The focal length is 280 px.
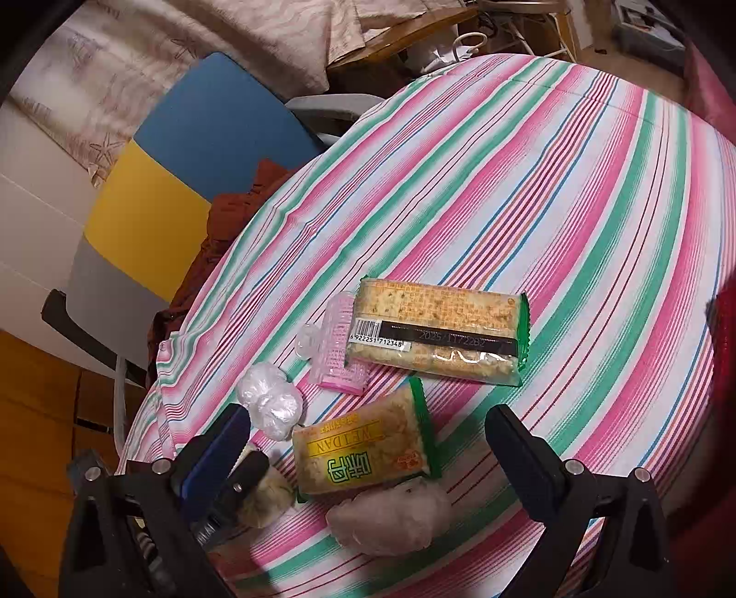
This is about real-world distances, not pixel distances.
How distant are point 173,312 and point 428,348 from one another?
0.68 m

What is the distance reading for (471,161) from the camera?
0.21 m

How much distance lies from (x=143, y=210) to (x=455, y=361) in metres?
0.94

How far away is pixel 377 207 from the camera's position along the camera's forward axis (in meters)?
0.25

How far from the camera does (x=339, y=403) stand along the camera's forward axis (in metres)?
0.20

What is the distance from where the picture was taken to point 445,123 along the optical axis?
250mm

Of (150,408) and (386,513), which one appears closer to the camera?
(386,513)

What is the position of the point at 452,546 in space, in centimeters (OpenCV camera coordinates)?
(4.8, 12.7, 11.8)

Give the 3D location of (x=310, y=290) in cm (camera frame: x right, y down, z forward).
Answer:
(-5.2, -2.9, 25.6)

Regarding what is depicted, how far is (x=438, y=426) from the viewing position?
15.4cm

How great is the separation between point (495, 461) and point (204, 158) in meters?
0.92

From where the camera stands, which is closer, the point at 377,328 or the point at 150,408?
the point at 377,328

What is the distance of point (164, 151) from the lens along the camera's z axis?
0.56m

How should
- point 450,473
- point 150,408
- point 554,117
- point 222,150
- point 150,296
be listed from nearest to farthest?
point 450,473, point 554,117, point 150,408, point 222,150, point 150,296

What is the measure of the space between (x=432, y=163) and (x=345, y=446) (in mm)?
251

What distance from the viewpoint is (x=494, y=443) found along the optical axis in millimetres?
95

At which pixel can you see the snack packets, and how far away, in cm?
(364, 456), 15.1 cm

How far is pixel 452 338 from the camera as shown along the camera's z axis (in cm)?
14.4
